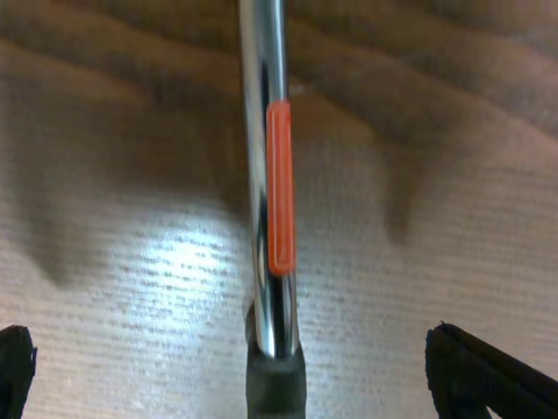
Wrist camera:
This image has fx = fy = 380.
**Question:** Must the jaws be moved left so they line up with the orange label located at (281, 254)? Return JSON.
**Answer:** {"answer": false}

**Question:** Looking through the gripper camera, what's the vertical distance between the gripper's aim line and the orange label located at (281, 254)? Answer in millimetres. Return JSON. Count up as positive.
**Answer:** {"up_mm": 27}

